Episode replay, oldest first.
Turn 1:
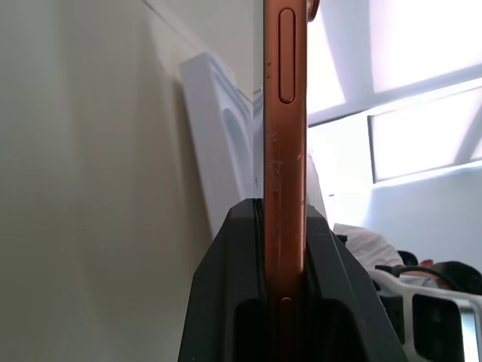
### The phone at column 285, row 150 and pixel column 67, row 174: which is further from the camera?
pixel column 67, row 174

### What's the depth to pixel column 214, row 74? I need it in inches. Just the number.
8.5

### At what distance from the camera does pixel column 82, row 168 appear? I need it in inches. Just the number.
5.0

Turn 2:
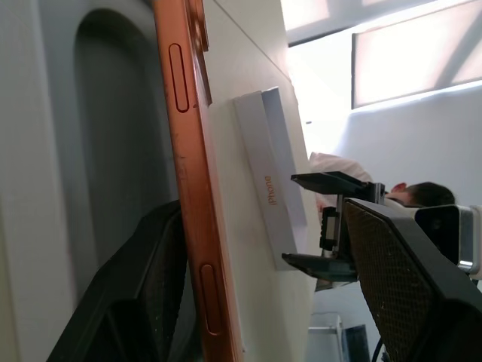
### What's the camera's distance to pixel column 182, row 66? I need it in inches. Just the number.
3.1

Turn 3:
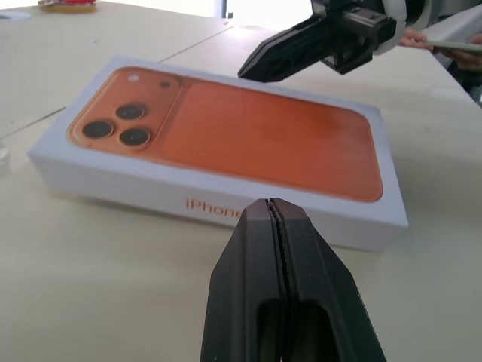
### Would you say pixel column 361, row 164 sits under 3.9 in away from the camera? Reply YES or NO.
NO

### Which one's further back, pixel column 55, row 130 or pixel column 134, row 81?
pixel column 134, row 81

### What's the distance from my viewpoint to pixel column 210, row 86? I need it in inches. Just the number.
7.4

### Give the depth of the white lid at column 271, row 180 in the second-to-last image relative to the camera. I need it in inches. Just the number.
13.5

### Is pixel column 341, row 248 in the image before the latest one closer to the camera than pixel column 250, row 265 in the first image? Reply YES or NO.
NO

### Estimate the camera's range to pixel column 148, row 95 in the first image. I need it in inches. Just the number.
7.2

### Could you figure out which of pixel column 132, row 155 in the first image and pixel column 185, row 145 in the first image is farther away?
pixel column 185, row 145 in the first image

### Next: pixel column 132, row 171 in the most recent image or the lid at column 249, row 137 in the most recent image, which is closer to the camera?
pixel column 132, row 171 in the most recent image

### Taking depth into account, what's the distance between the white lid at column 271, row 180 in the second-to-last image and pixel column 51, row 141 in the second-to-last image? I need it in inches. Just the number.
10.5

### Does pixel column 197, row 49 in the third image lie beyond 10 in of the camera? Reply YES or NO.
YES

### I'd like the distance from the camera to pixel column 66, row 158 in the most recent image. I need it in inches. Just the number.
5.4

